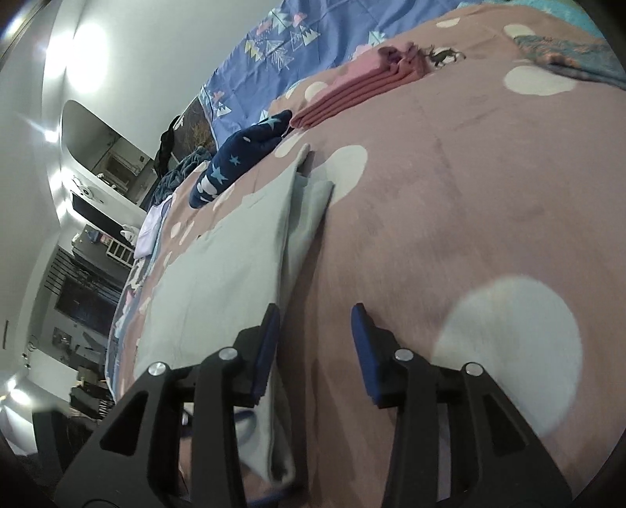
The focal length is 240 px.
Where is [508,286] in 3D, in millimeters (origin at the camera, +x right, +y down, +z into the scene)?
(77, 15, 71)

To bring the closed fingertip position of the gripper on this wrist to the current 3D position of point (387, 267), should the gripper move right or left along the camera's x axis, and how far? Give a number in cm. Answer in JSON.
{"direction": "right", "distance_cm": 3.8}

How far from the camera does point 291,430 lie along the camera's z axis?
0.114 m

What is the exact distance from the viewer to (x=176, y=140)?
1283 millimetres

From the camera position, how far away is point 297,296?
16.2 centimetres

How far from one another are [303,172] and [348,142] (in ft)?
0.187

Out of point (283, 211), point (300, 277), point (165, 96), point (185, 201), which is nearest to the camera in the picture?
point (300, 277)

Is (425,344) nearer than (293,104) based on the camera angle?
Yes

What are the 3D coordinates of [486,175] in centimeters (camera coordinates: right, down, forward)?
(8.9, -3.7, 9.6)

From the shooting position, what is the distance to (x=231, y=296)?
221mm

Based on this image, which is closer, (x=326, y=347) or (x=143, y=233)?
(x=326, y=347)

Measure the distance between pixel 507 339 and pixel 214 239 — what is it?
35.3cm

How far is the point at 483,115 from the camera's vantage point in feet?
0.360

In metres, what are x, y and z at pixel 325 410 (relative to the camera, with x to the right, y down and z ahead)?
(0.007, 0.087, 0.109)

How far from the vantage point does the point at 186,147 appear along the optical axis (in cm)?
128.5

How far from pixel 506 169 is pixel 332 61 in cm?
93.5

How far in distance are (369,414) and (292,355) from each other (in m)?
0.064

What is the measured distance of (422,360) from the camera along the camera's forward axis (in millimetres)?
73

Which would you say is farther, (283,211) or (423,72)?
(423,72)

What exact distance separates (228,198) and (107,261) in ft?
15.338

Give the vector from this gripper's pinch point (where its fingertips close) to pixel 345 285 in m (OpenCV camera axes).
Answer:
(0.018, -0.015, 0.010)

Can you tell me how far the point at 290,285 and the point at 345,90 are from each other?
0.273 meters

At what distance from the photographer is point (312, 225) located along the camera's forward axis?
18.2cm

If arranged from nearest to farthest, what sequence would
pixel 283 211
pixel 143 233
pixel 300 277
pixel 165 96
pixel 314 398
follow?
1. pixel 314 398
2. pixel 300 277
3. pixel 283 211
4. pixel 143 233
5. pixel 165 96

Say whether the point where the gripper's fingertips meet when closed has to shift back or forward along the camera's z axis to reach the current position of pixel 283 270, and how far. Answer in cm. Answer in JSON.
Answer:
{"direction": "forward", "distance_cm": 4.0}

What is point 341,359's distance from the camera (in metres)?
0.118

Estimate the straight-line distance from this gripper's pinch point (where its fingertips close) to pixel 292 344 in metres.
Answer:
0.033
